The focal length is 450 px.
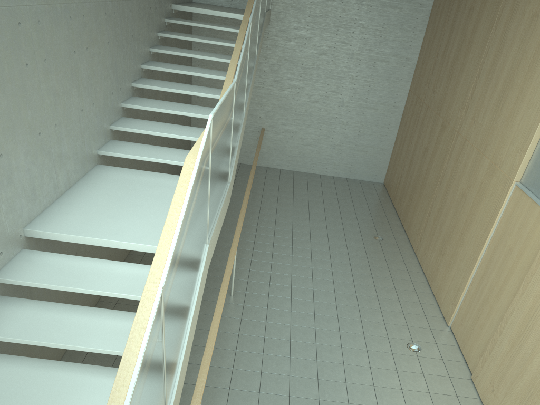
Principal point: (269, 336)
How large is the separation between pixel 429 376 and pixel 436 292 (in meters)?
1.93

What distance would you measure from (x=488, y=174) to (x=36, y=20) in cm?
506

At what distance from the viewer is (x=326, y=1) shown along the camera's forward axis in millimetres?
8811

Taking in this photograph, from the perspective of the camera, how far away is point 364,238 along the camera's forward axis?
8.26 metres

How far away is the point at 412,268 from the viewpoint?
24.7ft

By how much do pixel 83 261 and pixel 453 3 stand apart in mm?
7875

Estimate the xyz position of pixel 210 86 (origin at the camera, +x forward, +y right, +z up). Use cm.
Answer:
(981, -130, 547)

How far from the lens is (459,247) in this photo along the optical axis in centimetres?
619

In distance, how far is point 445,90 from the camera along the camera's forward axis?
7.49m

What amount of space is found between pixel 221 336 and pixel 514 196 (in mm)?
3702

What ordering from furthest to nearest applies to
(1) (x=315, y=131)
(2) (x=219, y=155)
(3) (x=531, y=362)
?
(1) (x=315, y=131)
(3) (x=531, y=362)
(2) (x=219, y=155)

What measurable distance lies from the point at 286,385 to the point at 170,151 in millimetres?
3119

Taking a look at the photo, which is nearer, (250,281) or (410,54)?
(250,281)

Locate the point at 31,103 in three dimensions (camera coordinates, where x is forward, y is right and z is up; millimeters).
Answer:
(3652, -1945, 1904)

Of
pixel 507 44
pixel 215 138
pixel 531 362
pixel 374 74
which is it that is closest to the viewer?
pixel 215 138

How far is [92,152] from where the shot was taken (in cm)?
497

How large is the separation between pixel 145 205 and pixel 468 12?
621 cm

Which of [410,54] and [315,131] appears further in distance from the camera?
[315,131]

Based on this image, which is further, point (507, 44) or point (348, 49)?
point (348, 49)

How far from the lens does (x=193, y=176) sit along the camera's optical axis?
277cm

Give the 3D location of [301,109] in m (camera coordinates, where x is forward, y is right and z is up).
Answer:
(10.01, 0.71, 5.07)

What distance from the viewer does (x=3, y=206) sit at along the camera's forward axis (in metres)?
3.45

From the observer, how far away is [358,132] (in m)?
10.2
